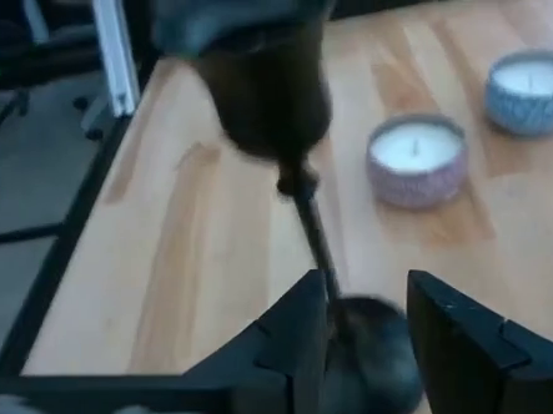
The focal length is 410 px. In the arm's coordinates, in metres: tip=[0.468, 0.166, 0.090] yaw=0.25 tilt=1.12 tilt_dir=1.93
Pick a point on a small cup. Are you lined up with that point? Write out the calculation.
Small cup: pixel (271, 86)
Spot straight below the gripper: (406, 407)
Error right in the picture ≈ -0.009 m
Error up in the picture ≈ 0.004 m
Picture right, in the arm's axes = (cos(yaw), sin(yaw)) = (cos(0.25), sin(0.25)) = (0.969, 0.247)
Picture up, in the arm's axes = (-sin(yaw), cos(yaw)) = (-0.247, 0.969)
Move = error right × picture right + error up × picture up = -0.009 × (0.969, 0.247) + 0.004 × (-0.247, 0.969) = (-0.010, 0.002) m
Target = tip + move = (0.468, 0.166) + (-0.010, 0.002) = (0.458, 0.168) m
Distance to move = √((-0.010)² + 0.002²) = 0.010 m
Lined up (within 0.02 m)? 0.010 < 0.02, so yes
